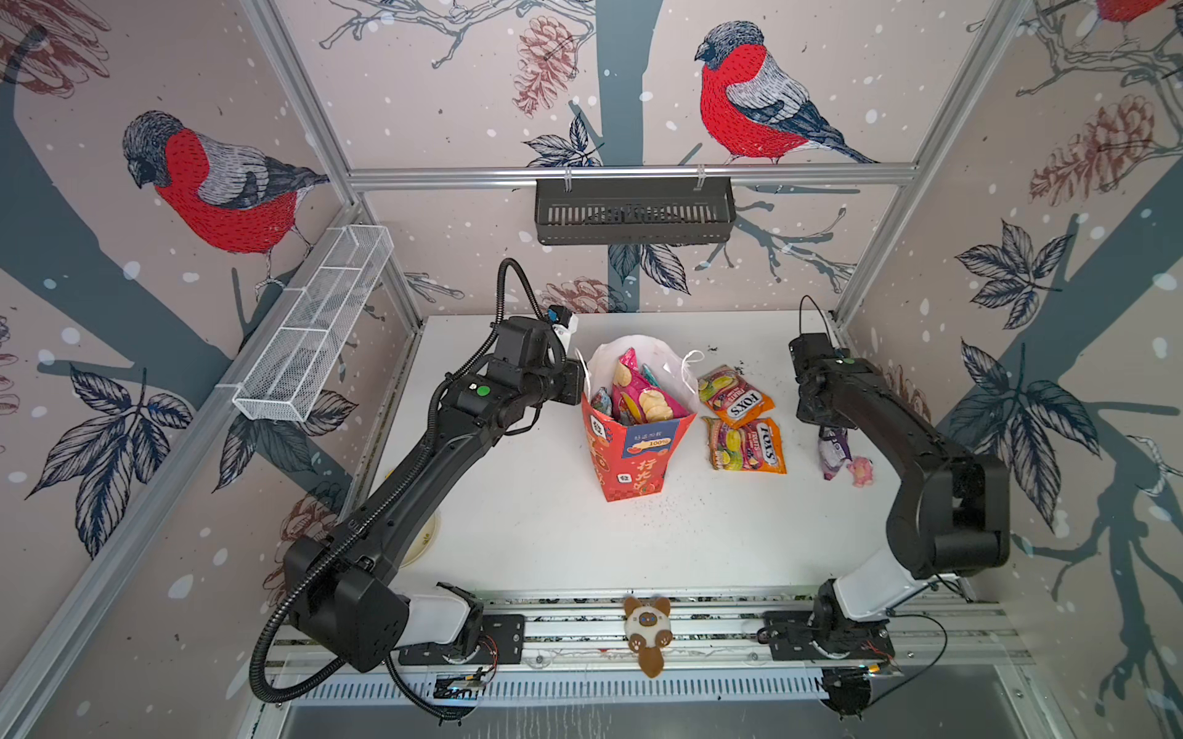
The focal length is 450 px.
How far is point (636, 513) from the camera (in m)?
0.891
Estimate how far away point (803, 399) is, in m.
0.734
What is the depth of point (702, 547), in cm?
85.6
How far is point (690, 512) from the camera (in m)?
0.892
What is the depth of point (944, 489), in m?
0.456
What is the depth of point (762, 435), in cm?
96.1
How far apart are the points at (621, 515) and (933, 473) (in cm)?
56.9
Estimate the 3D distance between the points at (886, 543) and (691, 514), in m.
0.416
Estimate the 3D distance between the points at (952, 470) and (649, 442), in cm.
40.5
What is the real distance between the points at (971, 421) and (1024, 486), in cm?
13.4
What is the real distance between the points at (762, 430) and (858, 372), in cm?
36.2
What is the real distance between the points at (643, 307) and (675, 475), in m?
0.503
